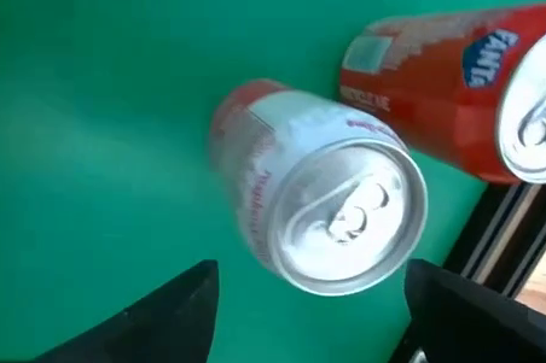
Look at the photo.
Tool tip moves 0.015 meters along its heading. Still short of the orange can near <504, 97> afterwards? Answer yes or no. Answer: yes
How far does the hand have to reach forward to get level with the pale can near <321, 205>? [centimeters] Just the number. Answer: 1.6
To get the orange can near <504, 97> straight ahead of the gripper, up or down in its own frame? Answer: up
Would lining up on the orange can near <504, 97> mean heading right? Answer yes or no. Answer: yes
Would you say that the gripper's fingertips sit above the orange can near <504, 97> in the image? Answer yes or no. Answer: no
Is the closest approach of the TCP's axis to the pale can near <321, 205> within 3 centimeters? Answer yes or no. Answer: yes
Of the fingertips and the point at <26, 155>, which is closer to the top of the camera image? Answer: the point at <26, 155>
